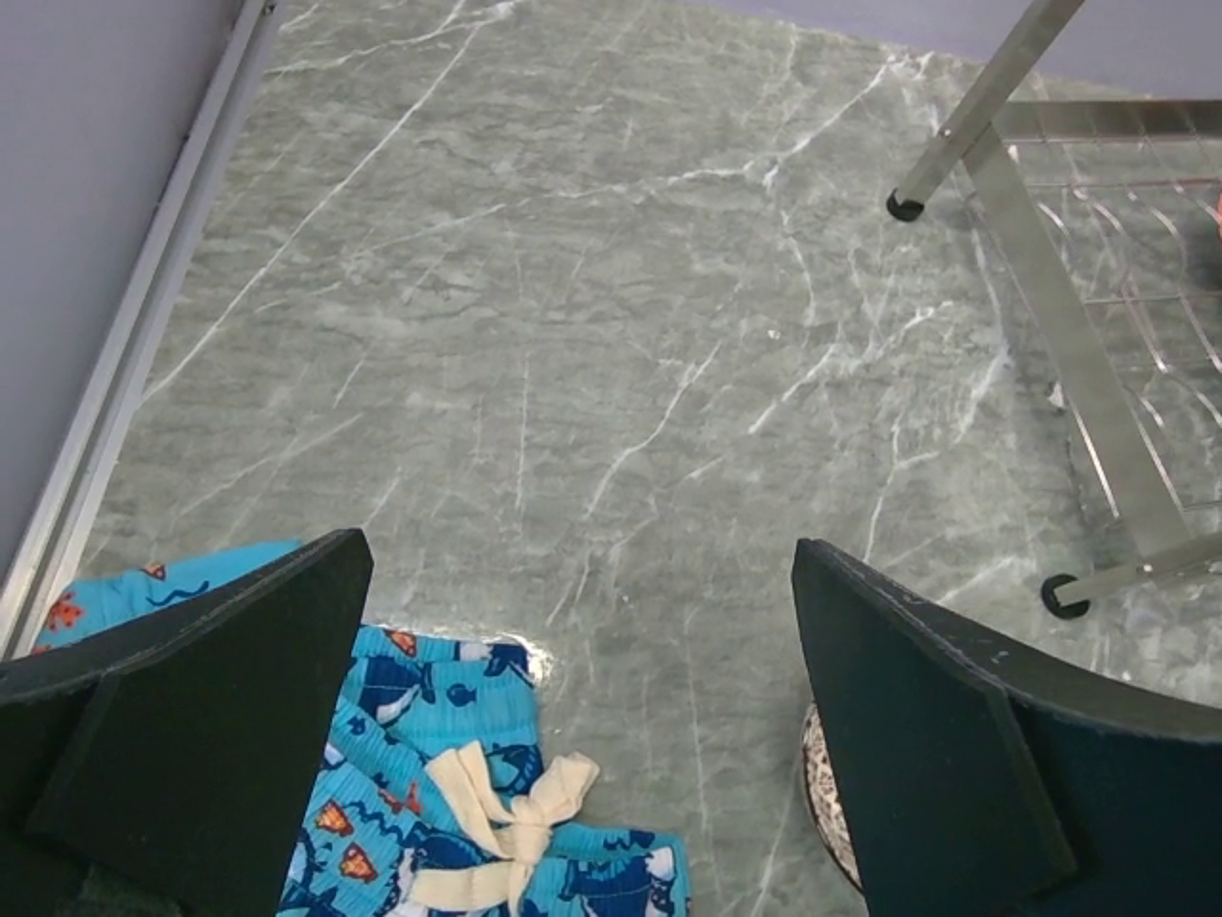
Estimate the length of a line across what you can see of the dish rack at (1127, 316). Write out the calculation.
Real size ≈ 26.8 cm
Opposite edges: (1008, 38), (1215, 560)
Size in the image = √((1215 − 1008)² + (560 − 38)²) = 562 px
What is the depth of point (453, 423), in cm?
38.3
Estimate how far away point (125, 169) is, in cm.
41.0
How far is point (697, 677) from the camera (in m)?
0.35
